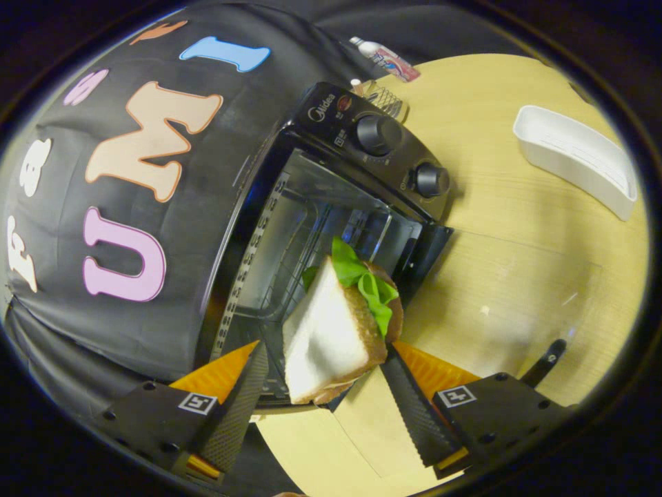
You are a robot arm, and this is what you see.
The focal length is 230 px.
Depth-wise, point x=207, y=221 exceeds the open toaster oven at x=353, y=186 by 358 mm.
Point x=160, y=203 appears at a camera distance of 445 mm.
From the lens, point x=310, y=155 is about 133 mm away.
